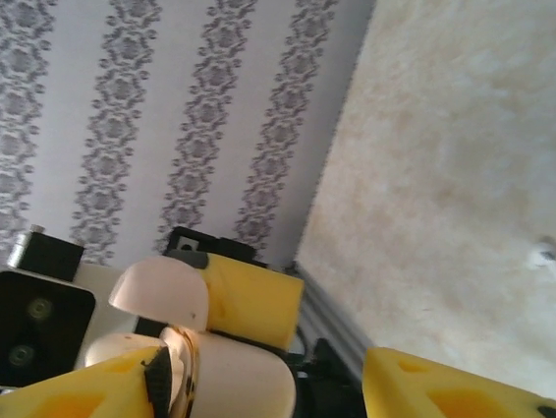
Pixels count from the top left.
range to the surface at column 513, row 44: 0.37 metres
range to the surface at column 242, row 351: 0.09 metres
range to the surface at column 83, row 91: 0.57 metres
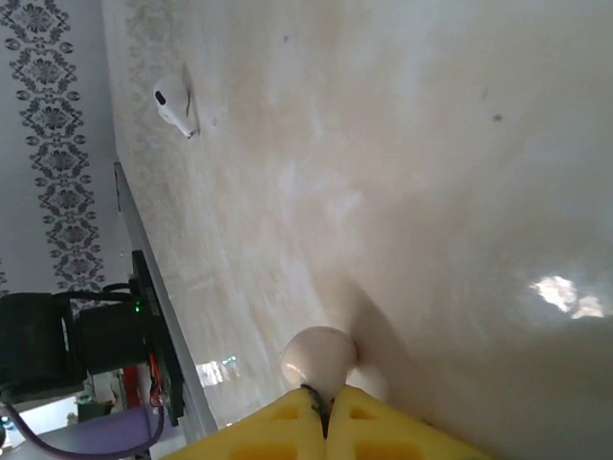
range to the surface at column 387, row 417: 0.08 metres
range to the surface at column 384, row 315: 0.09 metres
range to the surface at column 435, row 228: 0.07 metres
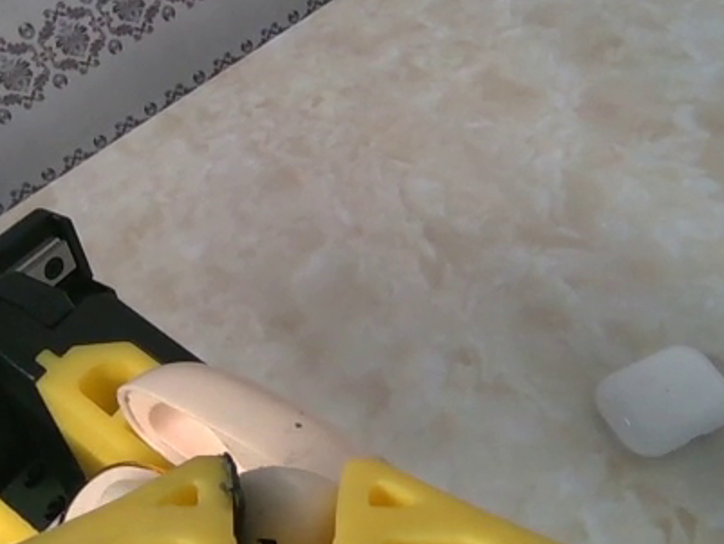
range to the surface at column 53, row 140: 0.65 metres
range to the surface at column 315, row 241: 0.50 metres
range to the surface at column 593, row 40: 0.56 metres
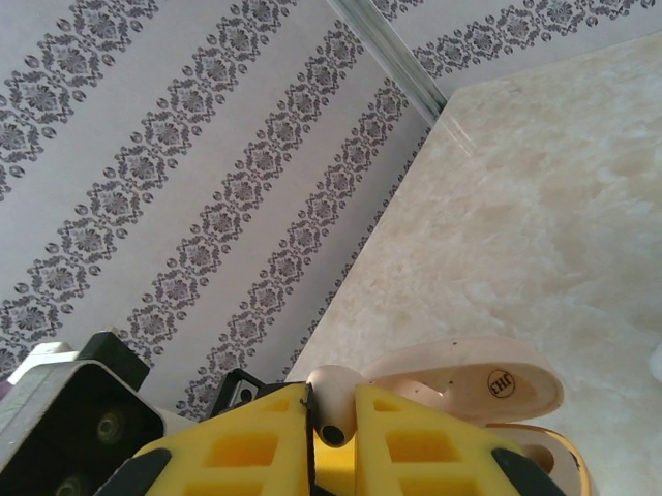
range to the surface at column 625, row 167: 0.42 metres
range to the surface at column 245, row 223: 0.65 metres
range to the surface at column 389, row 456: 0.06 metres
